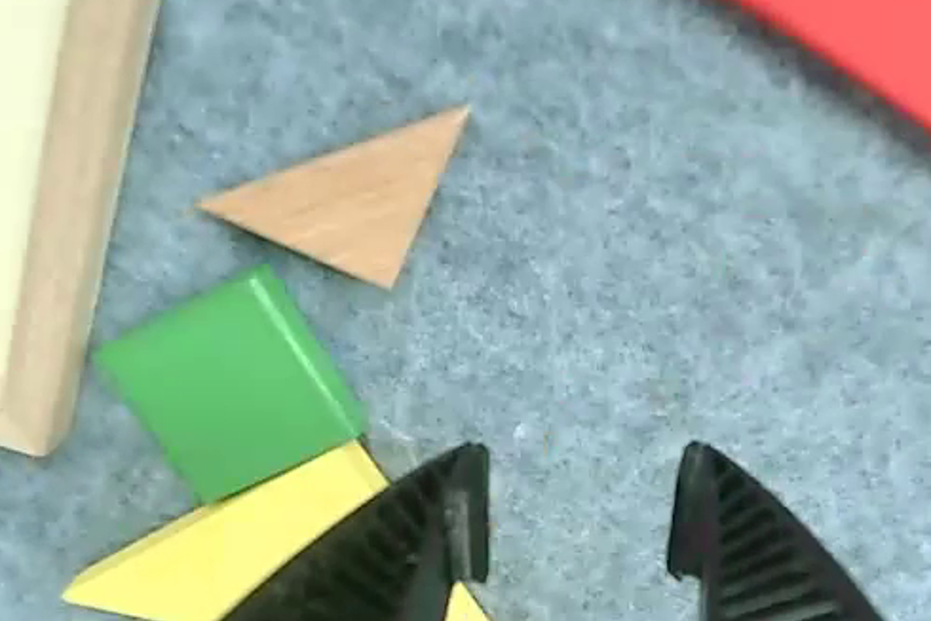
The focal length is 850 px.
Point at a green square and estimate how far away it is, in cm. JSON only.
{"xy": [230, 380], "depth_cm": 15.4}
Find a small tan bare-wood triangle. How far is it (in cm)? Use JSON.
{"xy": [348, 206], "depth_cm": 14.2}
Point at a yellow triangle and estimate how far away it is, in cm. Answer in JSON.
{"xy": [192, 570], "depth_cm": 16.8}
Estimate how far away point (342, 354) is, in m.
0.16
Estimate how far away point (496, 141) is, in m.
0.15
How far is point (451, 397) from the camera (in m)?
0.17
